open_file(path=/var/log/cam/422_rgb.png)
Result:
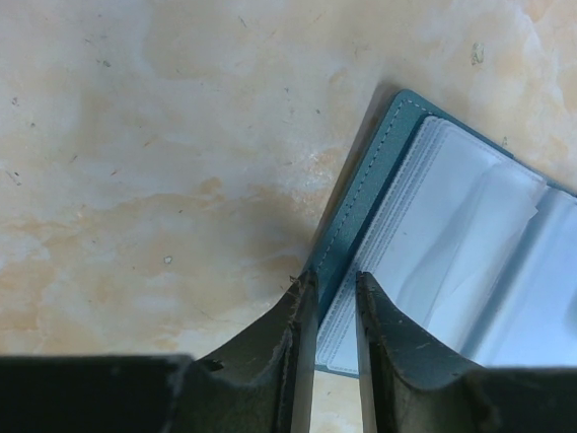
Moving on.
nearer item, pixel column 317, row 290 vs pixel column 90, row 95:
Pixel column 90, row 95.
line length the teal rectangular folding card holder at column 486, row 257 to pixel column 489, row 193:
3 centimetres.
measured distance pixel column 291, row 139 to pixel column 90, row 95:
6 centimetres.
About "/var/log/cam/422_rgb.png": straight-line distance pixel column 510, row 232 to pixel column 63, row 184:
15 centimetres.
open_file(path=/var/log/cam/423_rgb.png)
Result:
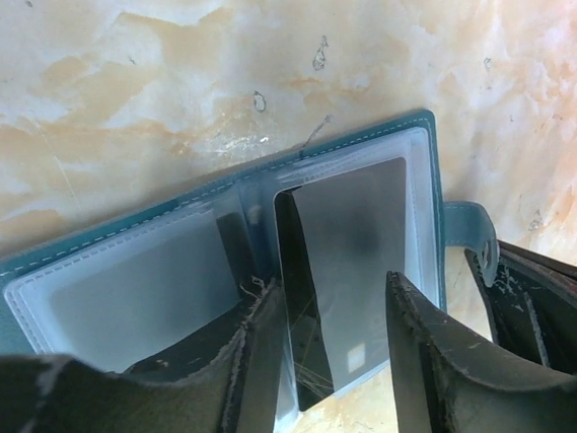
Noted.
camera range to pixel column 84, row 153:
12 centimetres.
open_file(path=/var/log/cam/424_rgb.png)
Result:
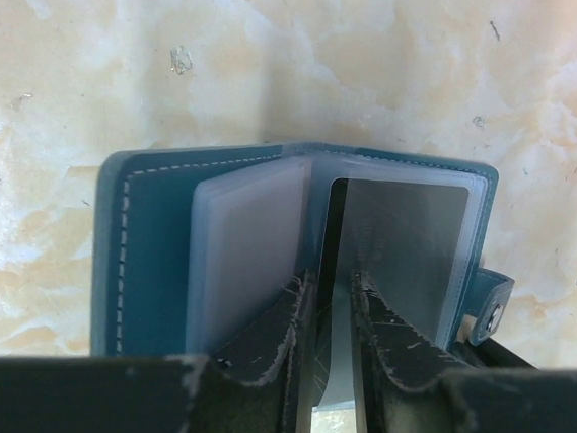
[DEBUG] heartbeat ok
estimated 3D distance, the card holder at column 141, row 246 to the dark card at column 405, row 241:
9 centimetres.
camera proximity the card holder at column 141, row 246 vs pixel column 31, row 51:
The card holder at column 141, row 246.
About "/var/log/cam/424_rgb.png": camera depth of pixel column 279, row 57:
14 centimetres.
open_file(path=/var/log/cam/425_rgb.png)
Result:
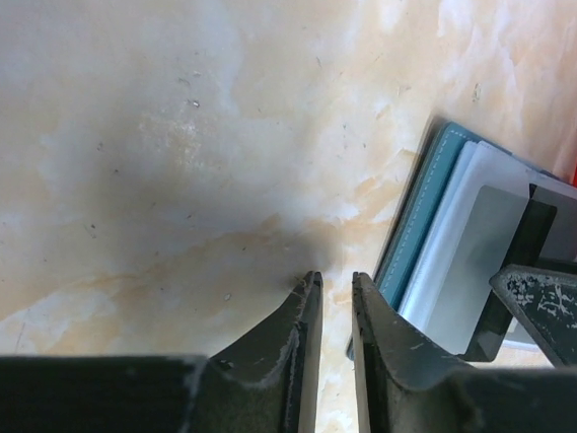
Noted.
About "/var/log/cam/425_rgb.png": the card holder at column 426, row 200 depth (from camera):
16 centimetres.
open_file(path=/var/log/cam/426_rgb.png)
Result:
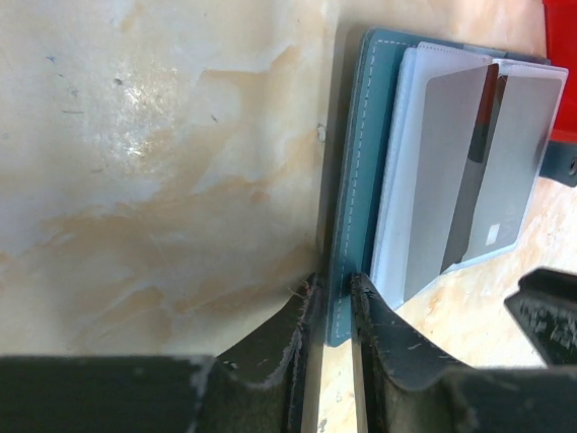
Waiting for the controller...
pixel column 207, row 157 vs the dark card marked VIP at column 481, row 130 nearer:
Pixel column 207, row 157.
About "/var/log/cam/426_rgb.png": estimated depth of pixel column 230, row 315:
13 centimetres.
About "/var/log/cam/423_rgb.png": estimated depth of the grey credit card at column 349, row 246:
15 centimetres.
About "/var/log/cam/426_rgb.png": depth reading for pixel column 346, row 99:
13 centimetres.
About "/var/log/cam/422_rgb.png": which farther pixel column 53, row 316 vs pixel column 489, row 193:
Pixel column 489, row 193.
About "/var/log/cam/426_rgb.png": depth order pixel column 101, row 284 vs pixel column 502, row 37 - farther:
Pixel column 502, row 37.
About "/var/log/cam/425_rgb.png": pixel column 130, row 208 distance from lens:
11 centimetres.
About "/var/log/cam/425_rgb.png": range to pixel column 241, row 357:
8 centimetres.
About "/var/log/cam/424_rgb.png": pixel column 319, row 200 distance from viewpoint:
13 centimetres.
